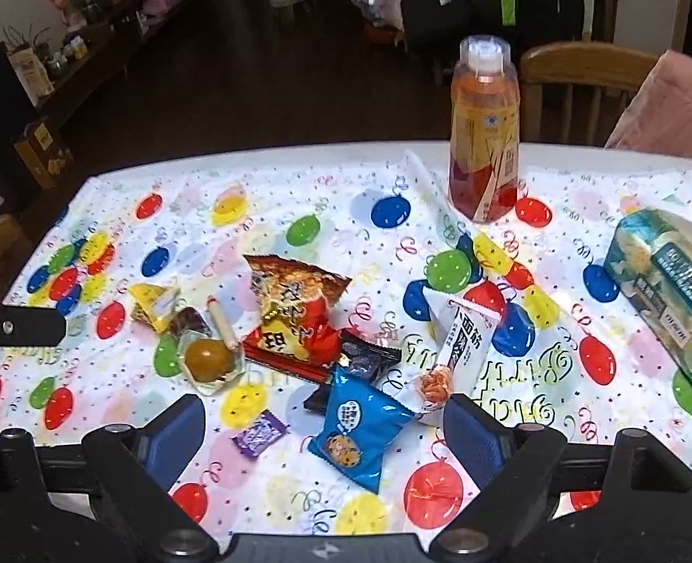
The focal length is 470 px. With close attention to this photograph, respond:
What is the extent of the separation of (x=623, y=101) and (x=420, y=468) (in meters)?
0.752

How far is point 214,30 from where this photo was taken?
9.873 ft

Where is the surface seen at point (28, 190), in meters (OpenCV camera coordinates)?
(-1.634, -0.478, 2.026)

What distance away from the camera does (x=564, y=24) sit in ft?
4.744

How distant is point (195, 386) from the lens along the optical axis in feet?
1.332

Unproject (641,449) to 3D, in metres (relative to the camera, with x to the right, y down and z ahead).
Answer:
(0.059, 0.033, 0.077)

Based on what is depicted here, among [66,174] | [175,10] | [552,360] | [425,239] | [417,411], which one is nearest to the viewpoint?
[417,411]

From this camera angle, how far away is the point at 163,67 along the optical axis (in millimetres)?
2728

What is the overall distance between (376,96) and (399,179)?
1.607 meters

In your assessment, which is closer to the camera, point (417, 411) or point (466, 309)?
point (417, 411)

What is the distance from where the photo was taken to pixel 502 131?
1.299ft

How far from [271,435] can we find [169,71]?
114.75 inches

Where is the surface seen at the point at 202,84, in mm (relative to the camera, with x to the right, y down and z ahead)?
(-793, -1107, 2418)

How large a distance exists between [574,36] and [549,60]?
3.620 feet

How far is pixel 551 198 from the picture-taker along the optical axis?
1.598ft

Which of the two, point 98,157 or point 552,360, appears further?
point 98,157

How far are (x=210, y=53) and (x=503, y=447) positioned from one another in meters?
3.137

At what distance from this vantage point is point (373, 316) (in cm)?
43.1

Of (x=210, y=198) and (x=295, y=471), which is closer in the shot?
(x=295, y=471)

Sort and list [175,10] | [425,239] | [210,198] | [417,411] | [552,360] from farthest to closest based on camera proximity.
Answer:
[175,10] > [210,198] > [425,239] > [552,360] > [417,411]

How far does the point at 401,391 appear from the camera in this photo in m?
0.357

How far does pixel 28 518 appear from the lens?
5.0 cm

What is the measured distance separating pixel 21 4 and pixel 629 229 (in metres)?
3.262
